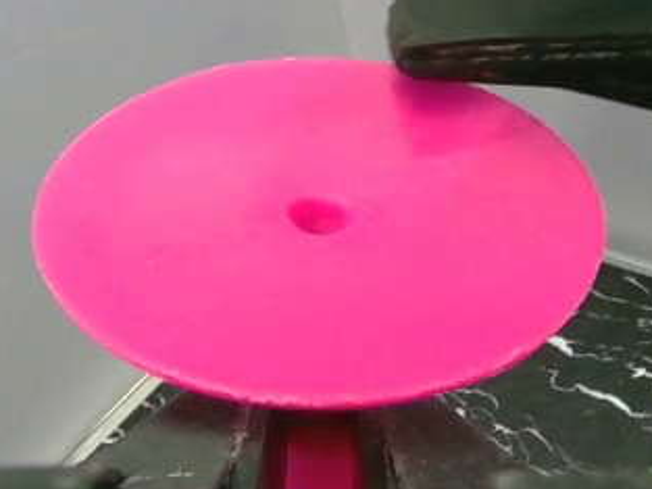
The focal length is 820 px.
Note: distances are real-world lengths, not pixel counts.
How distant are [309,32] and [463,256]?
0.760 meters

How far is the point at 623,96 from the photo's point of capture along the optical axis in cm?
13.5

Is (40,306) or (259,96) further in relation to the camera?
(40,306)

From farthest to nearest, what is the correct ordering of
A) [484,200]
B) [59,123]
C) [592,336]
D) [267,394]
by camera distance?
[592,336]
[59,123]
[484,200]
[267,394]

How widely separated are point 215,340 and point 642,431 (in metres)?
0.604

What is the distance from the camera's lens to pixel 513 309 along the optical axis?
0.318 feet

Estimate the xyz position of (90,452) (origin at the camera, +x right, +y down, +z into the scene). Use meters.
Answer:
(-0.206, 0.182, 0.715)

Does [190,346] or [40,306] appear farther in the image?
[40,306]

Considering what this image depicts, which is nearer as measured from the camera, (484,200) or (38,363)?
(484,200)

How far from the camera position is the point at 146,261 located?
0.342ft

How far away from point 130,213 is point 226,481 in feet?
0.153

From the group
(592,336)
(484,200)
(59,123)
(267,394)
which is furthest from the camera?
(592,336)

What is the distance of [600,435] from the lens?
0.630 metres

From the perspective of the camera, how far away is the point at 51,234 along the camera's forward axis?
107 millimetres

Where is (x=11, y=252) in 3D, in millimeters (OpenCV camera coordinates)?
(-245, 6, 635)

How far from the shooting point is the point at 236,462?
3.24 inches

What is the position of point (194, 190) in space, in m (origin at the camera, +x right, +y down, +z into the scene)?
(-0.018, -0.008, 0.115)

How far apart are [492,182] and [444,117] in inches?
0.66

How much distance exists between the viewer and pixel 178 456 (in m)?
0.083

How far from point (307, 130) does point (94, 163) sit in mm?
32

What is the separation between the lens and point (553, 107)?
2.495 feet

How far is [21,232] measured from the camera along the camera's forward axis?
63.9 centimetres
